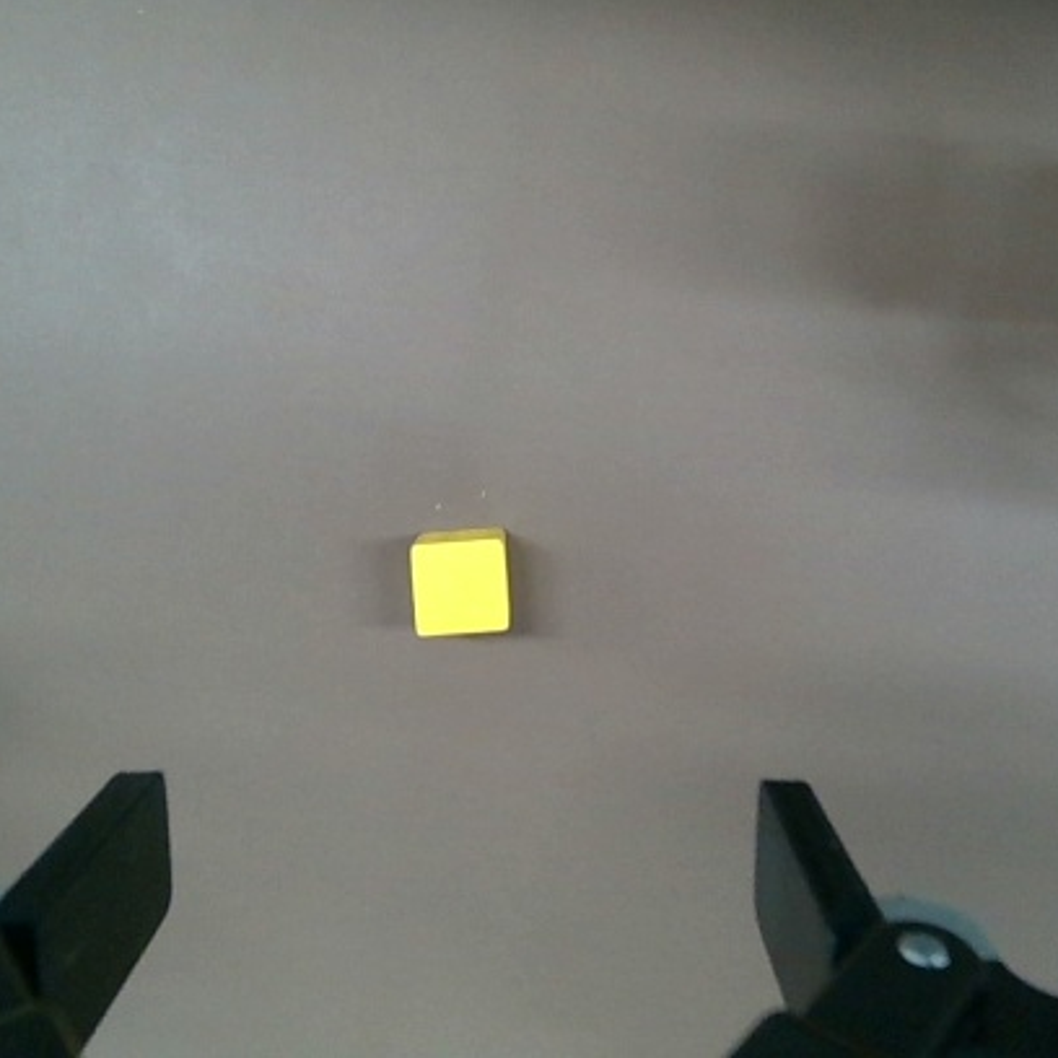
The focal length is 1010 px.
1. Would you say the yellow block at (460,566) is wider than 8 cm? True or false?
false
